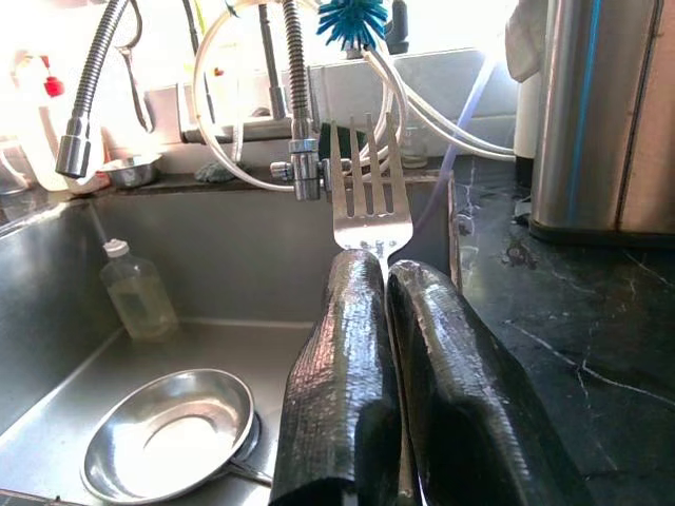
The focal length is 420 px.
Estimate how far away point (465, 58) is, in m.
0.456
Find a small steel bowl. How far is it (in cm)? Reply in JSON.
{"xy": [137, 171], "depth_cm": 58.8}
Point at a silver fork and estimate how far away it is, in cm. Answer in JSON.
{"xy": [381, 232], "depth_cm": 12.5}
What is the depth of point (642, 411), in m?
0.158
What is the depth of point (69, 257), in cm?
58.4
